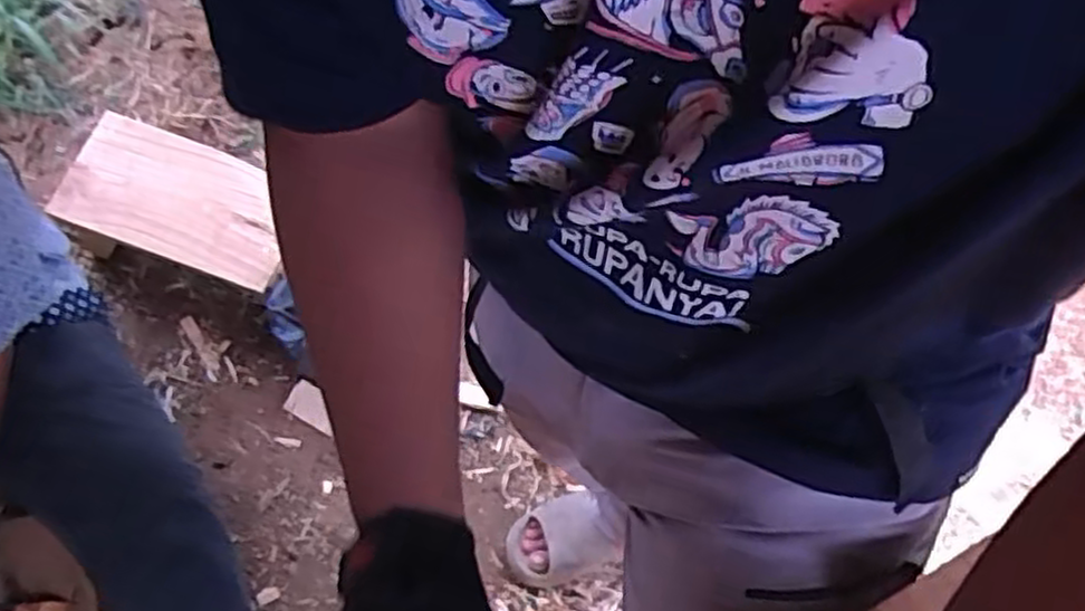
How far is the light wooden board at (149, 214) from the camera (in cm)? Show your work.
Edges: (57, 184), (280, 268)
True size ≈ 36.9 cm
Apparent size = √((280 − 57)² + (268 − 184)²) = 238 px
Focal length ≈ 810 px
Depth = focal length × true size / apparent size = 810 × 36.9 / 238 = 125.6 cm
